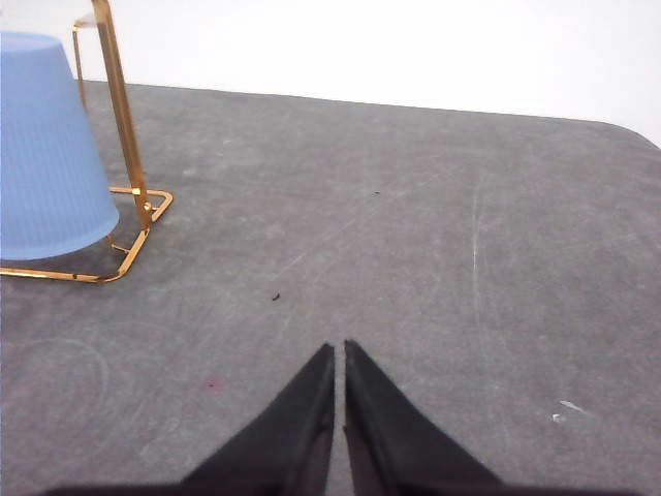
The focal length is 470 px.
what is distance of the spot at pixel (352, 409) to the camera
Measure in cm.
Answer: 9.7 centimetres
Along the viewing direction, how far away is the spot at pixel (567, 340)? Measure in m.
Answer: 0.296 metres
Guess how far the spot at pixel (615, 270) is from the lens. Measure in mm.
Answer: 365 millimetres
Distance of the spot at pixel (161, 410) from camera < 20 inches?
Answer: yes
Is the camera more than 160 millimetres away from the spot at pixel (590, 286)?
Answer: yes
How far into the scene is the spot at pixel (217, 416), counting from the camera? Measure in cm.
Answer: 23.4 centimetres
